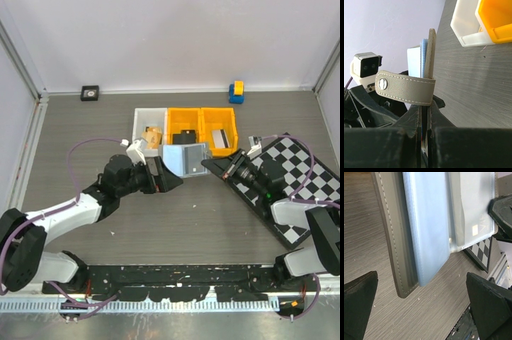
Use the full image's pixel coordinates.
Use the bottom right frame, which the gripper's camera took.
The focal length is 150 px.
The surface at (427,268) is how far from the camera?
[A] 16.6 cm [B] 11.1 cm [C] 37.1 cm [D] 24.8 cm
[B] 11.1 cm
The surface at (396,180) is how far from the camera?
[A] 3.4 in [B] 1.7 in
[A] 3.4 in
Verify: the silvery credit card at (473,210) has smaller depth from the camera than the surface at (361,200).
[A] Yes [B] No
[A] Yes
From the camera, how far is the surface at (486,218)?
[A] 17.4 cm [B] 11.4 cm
[A] 17.4 cm
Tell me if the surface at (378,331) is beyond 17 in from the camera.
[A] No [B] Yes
[A] No
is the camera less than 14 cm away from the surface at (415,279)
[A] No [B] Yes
[B] Yes
